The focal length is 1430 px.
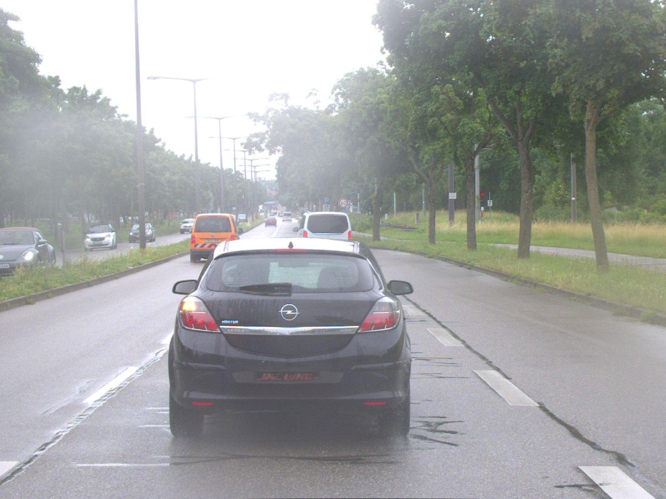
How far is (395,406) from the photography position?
9027mm

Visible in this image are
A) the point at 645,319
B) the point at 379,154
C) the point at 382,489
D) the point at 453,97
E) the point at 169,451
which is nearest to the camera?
the point at 382,489

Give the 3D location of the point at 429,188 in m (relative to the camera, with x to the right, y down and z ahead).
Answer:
(5.30, -3.31, 78.43)

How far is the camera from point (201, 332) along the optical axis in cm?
914

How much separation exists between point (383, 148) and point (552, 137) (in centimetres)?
3060

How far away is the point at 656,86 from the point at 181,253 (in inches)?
1095

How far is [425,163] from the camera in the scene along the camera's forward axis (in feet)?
226

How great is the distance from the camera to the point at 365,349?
907 cm

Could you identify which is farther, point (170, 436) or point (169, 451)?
point (169, 451)

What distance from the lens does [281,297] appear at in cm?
898

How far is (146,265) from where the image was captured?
43.5 meters

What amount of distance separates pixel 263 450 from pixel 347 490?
2.60 ft

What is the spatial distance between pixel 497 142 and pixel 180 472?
161ft

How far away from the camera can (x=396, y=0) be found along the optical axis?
4422 cm

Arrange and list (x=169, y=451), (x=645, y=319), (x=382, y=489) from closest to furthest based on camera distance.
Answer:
(x=382, y=489) → (x=169, y=451) → (x=645, y=319)

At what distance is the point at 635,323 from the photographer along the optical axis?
22340 millimetres

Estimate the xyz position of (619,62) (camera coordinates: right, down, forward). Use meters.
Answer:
(6.26, -4.06, 31.07)

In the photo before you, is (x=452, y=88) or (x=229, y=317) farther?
(x=452, y=88)

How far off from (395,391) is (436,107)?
45917 millimetres

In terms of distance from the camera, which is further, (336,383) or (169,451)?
(169,451)

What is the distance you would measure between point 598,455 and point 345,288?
2.13 metres

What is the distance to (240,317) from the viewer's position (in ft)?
29.5

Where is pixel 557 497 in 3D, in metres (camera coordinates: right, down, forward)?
(1.29, 1.42, 8.18)
